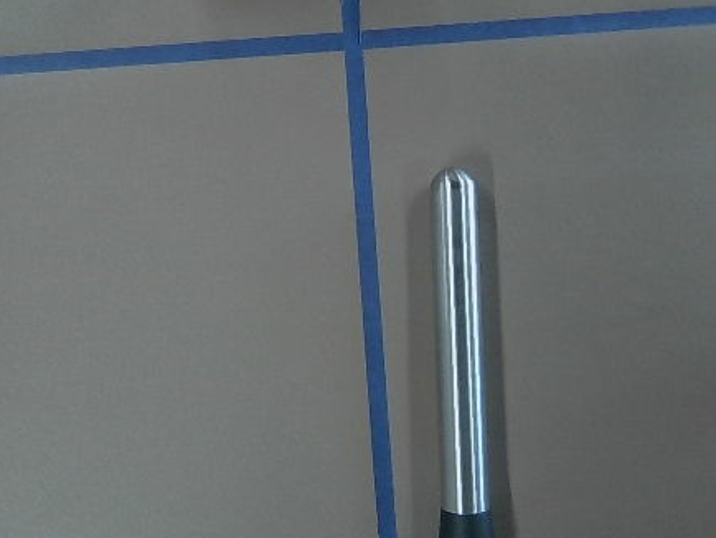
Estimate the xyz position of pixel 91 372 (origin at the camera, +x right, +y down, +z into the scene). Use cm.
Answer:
(-14.2, 5.5, 40.9)

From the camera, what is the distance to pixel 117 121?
0.41 metres

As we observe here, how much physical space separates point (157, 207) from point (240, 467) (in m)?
0.14

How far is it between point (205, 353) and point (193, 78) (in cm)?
14.7

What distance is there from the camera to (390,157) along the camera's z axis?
40.5 cm

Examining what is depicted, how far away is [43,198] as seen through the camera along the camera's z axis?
406mm

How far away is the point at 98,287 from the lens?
0.41 meters

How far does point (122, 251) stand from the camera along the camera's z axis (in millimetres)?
407

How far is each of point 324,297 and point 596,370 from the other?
5.86 inches

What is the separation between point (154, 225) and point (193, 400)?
95mm

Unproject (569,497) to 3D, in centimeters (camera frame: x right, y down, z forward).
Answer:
(11.2, 12.1, 41.0)

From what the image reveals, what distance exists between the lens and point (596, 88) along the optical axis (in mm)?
404

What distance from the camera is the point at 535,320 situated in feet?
1.34

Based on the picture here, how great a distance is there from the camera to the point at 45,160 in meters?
0.41

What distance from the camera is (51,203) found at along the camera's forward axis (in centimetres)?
40.7

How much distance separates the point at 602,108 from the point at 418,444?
7.99 inches

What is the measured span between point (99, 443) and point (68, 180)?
5.55 inches

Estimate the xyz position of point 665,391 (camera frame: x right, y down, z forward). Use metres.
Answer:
(0.162, 0.065, 0.409)
